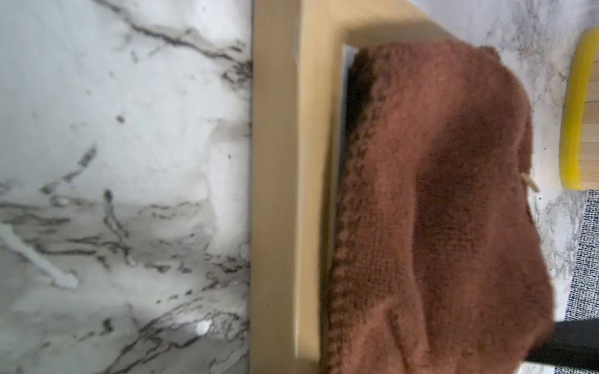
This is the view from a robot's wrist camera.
1. How far away does the reddish-brown knit cloth located at x=435, y=205 sit from the point where this was shot?
[1] 97 millimetres
[2] 387 millimetres
[3] 194 millimetres
[1]
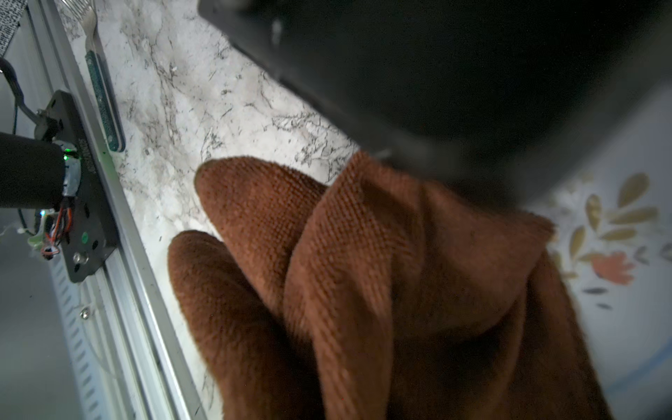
2. How far away does the green-handled fork located at x=104, y=91 sit from the point where this was shot?
[1] 242 millimetres
[2] 110 millimetres
[1]
